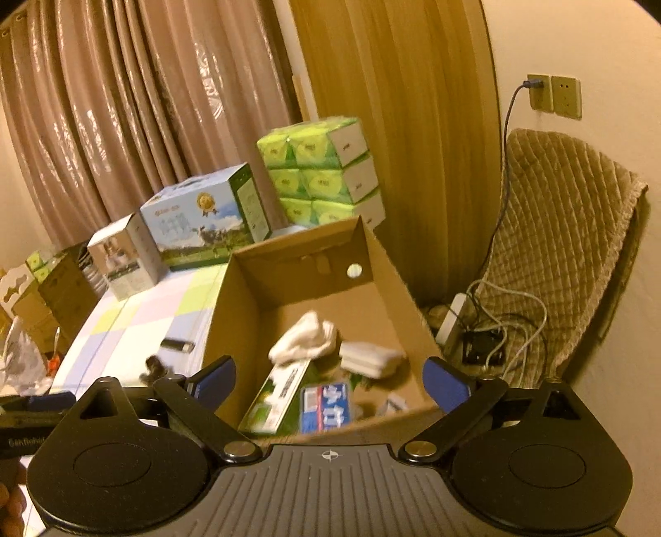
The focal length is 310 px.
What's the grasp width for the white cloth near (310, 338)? 2.0 in
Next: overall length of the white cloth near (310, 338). 2.9 in
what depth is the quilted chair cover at 20.7 in
